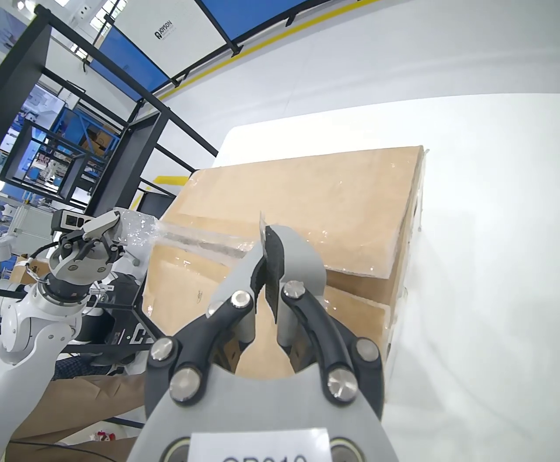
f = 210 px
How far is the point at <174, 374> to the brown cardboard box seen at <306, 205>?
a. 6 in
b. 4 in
a
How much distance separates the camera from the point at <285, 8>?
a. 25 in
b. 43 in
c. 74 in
c
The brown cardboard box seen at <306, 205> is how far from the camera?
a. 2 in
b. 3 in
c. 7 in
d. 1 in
c
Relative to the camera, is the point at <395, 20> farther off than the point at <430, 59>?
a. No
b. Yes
b
